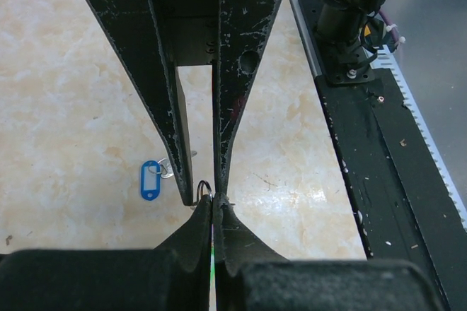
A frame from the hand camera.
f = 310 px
Distance from the jaw tips to the blue oblong plastic key tag along the approach axis (cm)? A rough figure will do.

14 cm

If I wanted my jaws lined up with the blue oblong plastic key tag, how far would I slide sideways (cm)? A rough figure will do.

left 8 cm

